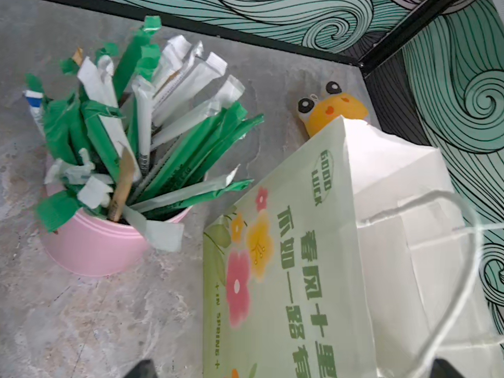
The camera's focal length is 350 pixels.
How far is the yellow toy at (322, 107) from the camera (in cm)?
57.2
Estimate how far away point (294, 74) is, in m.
0.650
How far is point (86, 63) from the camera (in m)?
0.192
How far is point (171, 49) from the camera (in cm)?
24.1
